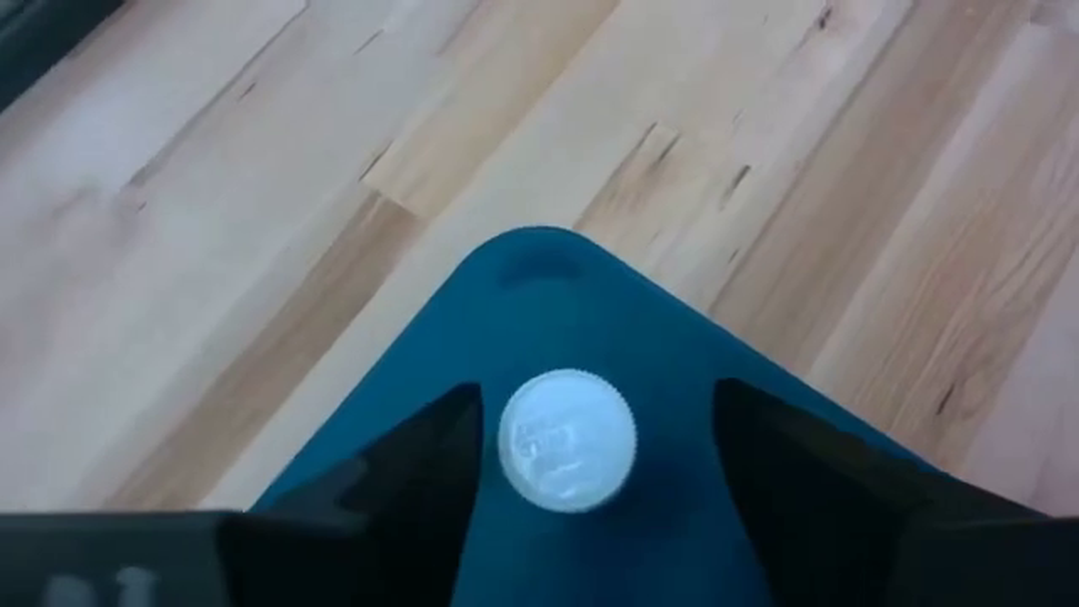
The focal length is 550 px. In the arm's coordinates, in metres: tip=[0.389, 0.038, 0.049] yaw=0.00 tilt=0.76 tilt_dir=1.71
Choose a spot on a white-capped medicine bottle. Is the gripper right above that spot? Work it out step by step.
White-capped medicine bottle: pixel (567, 440)
Going straight down, the gripper lands at: (595, 403)
Offset right in the image ~ -0.005 m
Offset up in the image ~ -0.009 m
Image right, in the arm's axes = (cos(yaw), sin(yaw)) = (cos(0.00), sin(0.00)) = (1.000, 0.000)
Image up, in the arm's axes = (-sin(yaw), cos(yaw)) = (0.000, 1.000)
Move = offset right * image right + offset up * image up = -0.005 * (1.000, 0.000) + (-0.009) * (0.000, 1.000) = (-0.005, -0.009) m
Goal = tip + move = (0.389, 0.038) + (-0.005, -0.009) = (0.384, 0.029) m
Length of the move = sqrt((-0.005)**2 + (-0.009)**2) = 0.010 m
Lined up (within 0.02 m)? 0.010 < 0.02, so yes
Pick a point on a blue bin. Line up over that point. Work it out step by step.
Blue bin: pixel (557, 289)
Going straight down, the gripper lands at: (595, 403)
Offset right in the image ~ -0.007 m
Offset up in the image ~ 0.024 m
Image right, in the arm's axes = (cos(yaw), sin(yaw)) = (cos(0.00), sin(0.00)) = (1.000, 0.000)
Image up, in the arm's axes = (-sin(yaw), cos(yaw)) = (0.000, 1.000)
Move = offset right * image right + offset up * image up = -0.007 * (1.000, 0.000) + 0.024 * (0.000, 1.000) = (-0.007, 0.024) m
Goal = tip + move = (0.389, 0.038) + (-0.007, 0.024) = (0.382, 0.062) m
Length of the move = sqrt((-0.007)**2 + 0.024**2) = 0.025 m
Lined up already (within 0.02 m)? 0.025 >= 0.02, so no
